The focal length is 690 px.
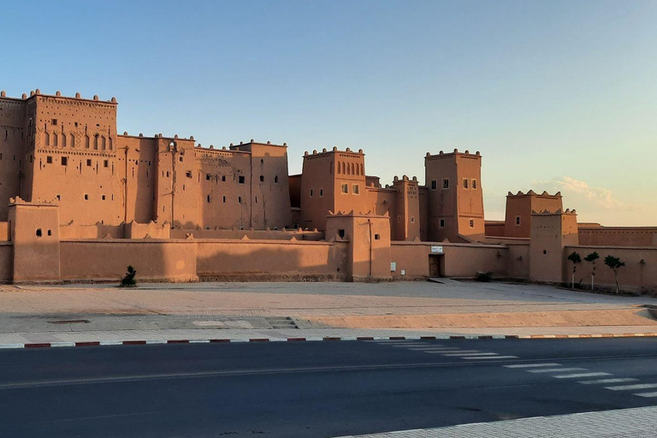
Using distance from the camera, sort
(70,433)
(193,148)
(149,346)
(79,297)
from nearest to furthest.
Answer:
(70,433)
(149,346)
(79,297)
(193,148)

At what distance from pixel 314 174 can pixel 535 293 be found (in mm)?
19672

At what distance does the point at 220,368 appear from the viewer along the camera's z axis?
13.3m

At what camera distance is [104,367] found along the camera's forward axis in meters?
12.8

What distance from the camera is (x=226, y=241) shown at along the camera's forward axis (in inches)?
1336

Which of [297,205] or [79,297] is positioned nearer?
[79,297]

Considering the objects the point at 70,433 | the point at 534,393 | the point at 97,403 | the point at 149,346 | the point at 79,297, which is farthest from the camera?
the point at 79,297

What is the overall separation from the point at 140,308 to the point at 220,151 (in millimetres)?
25243

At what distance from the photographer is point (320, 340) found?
60.1 feet

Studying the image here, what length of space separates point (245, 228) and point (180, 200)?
4938 millimetres

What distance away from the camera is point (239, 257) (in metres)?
34.2

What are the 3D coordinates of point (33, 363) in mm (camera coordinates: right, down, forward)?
(-5560, 2719, 12969)

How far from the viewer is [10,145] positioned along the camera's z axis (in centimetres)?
3831

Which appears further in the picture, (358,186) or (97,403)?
(358,186)

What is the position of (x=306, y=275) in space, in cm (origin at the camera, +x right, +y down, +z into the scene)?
(-116, 298, 3659)

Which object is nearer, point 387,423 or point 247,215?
point 387,423

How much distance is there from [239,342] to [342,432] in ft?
28.3

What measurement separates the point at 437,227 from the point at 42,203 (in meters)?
32.0

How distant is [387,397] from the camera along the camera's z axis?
11.2 meters

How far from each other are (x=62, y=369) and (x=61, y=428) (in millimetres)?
4053

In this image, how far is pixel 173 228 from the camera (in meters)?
41.6

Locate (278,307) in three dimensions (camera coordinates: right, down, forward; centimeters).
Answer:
(-175, 310, 2403)

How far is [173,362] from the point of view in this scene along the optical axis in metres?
13.8
